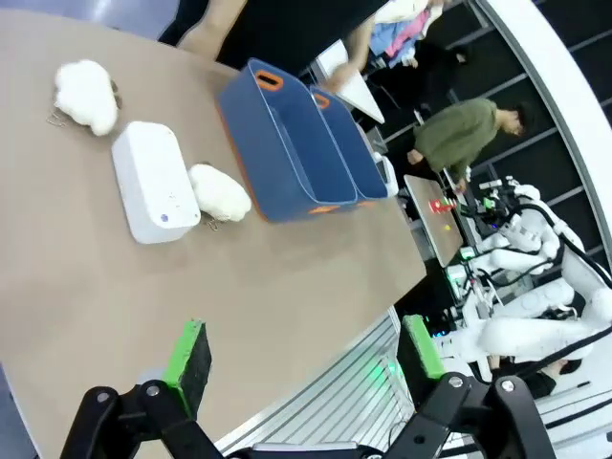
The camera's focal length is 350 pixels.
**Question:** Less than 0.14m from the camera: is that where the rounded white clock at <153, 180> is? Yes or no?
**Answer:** No

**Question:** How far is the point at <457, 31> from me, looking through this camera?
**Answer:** 3.34m

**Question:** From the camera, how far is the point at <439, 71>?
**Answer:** 2.44m

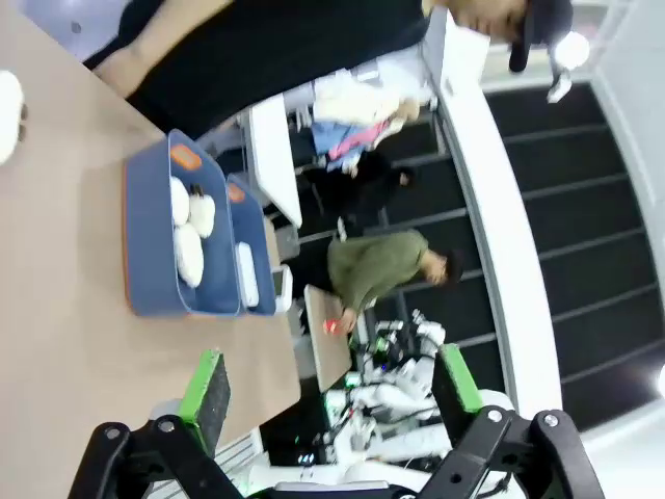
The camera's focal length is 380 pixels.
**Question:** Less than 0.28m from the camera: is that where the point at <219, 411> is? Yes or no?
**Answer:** Yes

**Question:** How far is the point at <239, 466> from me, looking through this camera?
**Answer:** 0.90m

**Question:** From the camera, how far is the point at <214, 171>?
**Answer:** 0.67m

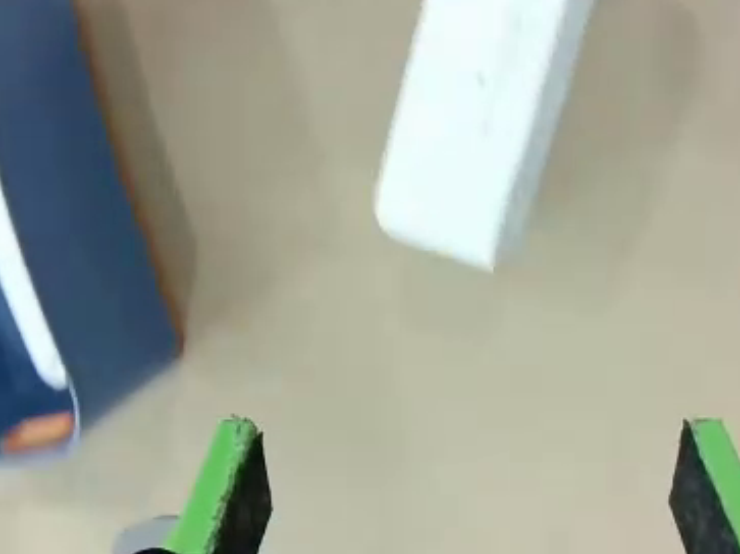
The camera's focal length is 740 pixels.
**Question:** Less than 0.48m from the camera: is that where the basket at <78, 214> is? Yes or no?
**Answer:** Yes

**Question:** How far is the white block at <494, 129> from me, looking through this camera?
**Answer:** 0.24m

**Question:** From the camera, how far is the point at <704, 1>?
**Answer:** 0.26m

